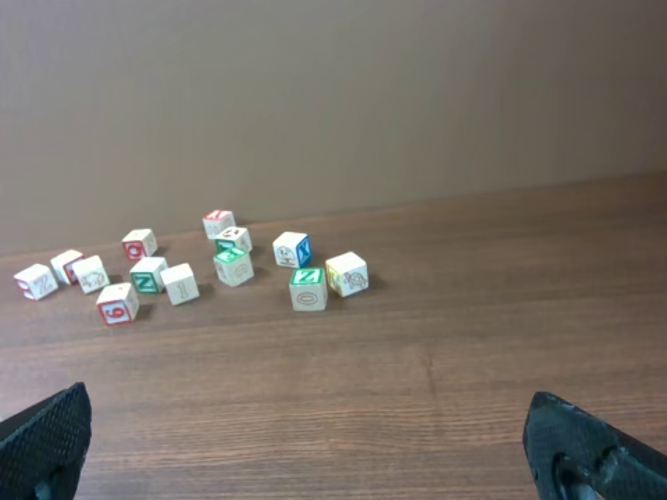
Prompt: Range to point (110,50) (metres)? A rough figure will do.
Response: I'd estimate 0.52 m.

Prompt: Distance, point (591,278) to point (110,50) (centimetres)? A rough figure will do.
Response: Straight line: 58 cm.

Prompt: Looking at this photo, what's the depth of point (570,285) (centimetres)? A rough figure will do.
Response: Looks like 42 cm.

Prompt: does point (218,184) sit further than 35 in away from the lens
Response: No.

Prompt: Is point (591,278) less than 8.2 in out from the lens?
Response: No.

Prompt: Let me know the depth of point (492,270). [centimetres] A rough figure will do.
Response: The depth is 46 cm.

